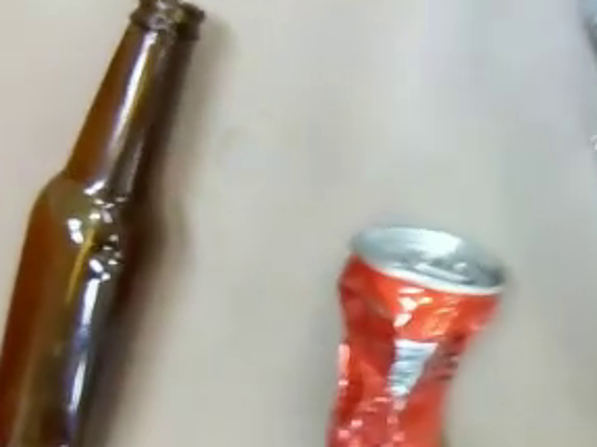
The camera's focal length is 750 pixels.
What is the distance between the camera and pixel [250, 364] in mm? That's 298 millimeters.
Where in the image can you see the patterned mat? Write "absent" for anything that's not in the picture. absent
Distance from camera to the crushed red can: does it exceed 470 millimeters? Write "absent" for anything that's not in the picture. no
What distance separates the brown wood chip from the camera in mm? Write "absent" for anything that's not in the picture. absent
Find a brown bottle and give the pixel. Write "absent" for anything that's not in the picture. [90, 319]
